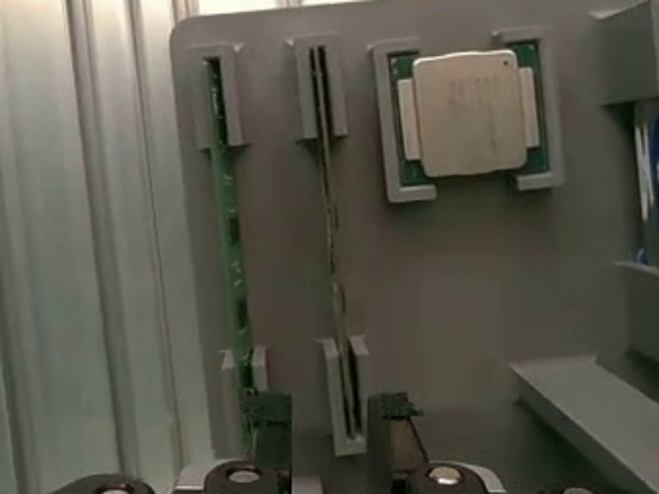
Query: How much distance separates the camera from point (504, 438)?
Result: 30.0 cm from the camera.
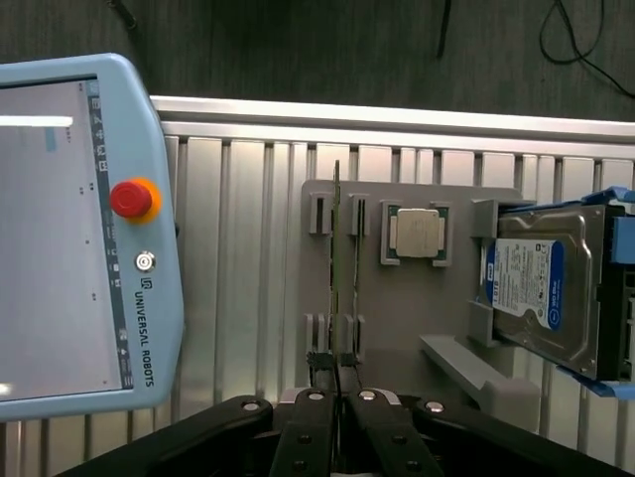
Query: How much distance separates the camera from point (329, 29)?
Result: 119.2 cm from the camera.
